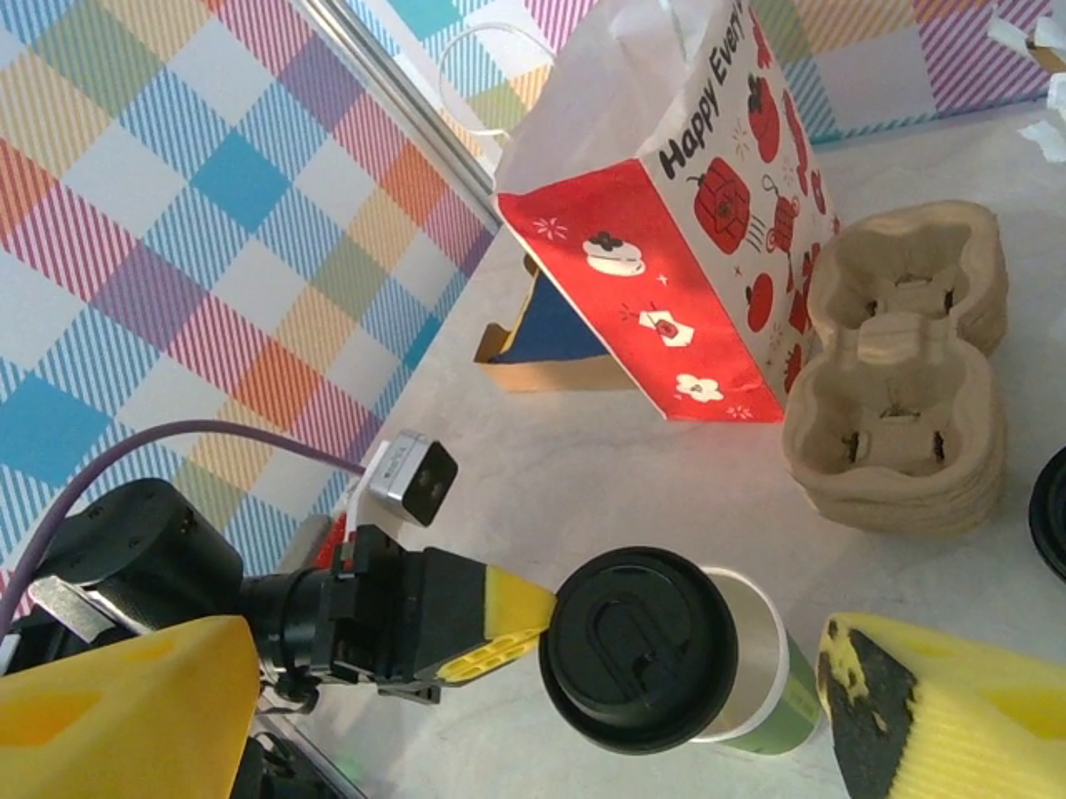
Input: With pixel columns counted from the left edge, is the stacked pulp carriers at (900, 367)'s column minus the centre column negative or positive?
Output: positive
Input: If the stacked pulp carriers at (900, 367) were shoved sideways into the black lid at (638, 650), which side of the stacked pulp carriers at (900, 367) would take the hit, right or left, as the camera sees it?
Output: left
